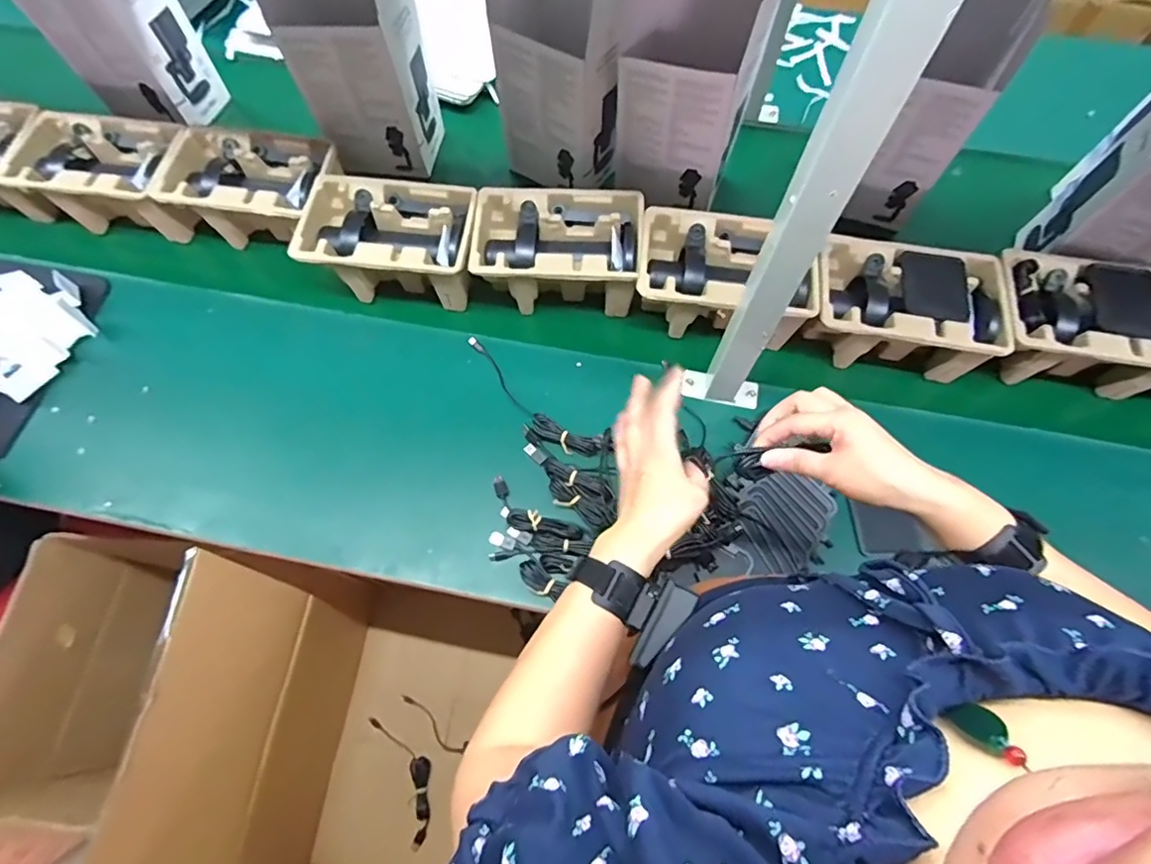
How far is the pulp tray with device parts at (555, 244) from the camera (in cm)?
78.1
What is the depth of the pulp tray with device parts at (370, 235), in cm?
78.9
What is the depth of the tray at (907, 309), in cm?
73.8
